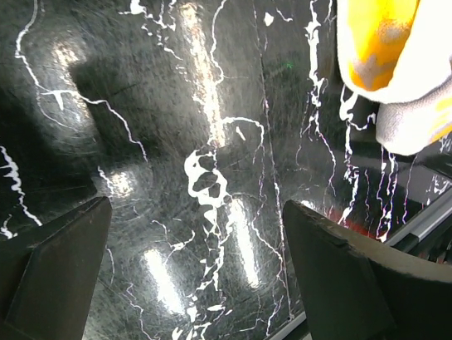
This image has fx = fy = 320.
the towel at [401, 31] offset left or right of the fingertips (centimeters; use signs: + is left): -14.1
fingers to the towel at [401, 31] forward along the gripper's axis (centimeters): 13.6
